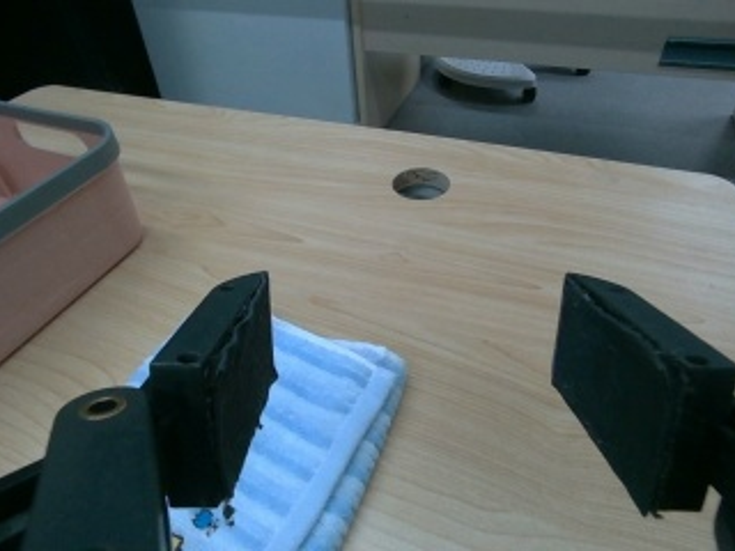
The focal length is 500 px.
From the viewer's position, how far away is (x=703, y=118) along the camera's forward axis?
1.649m

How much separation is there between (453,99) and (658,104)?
714 millimetres

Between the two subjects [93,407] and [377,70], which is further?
[377,70]

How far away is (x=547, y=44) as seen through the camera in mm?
1258

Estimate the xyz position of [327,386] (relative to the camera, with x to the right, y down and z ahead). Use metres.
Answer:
(-0.021, 0.058, 0.261)

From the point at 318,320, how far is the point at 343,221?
0.105 metres

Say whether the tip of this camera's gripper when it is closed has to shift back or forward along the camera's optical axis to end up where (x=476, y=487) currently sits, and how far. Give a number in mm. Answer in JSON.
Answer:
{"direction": "forward", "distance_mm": 124}

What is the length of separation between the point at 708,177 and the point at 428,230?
0.243m

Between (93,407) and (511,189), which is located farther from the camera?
(511,189)

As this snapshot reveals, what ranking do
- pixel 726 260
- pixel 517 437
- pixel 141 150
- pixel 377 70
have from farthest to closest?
pixel 377 70 → pixel 141 150 → pixel 726 260 → pixel 517 437

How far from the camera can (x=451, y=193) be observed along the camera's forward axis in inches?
16.37

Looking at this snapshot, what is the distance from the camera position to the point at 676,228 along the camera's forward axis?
36.5 centimetres

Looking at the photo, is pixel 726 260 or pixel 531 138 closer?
pixel 726 260

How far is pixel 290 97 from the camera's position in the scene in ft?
5.182

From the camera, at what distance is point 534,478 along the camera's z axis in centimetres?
23.7

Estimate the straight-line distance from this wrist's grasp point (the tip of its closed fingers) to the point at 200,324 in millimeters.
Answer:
49

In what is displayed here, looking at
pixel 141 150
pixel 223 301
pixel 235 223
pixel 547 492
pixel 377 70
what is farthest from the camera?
pixel 377 70

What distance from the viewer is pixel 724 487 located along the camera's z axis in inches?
2.60

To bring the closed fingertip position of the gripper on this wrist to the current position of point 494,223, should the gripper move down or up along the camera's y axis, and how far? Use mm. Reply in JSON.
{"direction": "up", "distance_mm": 46}

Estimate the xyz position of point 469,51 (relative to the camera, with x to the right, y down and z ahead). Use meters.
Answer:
(0.276, -0.605, 1.340)

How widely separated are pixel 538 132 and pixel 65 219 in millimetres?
1593

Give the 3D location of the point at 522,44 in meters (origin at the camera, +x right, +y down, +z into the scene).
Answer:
(0.401, -0.596, 1.280)

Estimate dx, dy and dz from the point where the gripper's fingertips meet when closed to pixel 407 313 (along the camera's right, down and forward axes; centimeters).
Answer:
(1.6, 1.8, 20.8)

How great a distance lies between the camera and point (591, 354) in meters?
0.087

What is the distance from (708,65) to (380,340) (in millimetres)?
1258

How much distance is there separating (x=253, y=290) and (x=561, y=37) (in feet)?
4.546

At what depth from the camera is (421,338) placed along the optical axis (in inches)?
11.99
